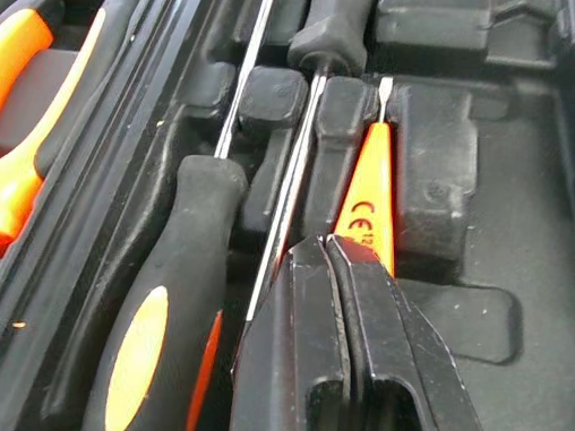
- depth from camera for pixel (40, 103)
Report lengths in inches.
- 6 in
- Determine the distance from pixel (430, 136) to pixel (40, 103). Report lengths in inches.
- 5 in
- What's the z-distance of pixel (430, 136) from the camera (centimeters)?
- 12 cm
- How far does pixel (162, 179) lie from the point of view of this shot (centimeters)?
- 12 cm
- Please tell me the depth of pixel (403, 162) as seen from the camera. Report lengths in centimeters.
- 12 cm
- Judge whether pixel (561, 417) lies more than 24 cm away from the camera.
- No
